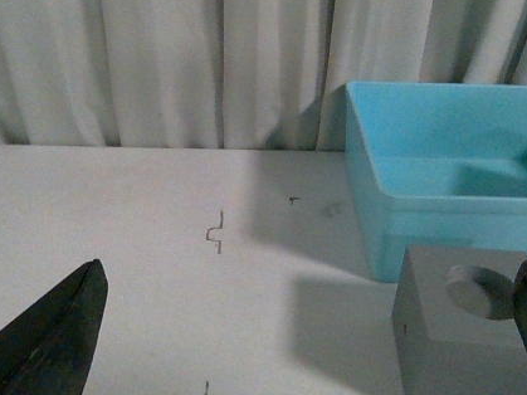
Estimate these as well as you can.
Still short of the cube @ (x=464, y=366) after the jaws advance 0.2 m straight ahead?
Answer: Nope.
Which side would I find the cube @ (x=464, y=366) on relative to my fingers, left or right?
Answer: Right.
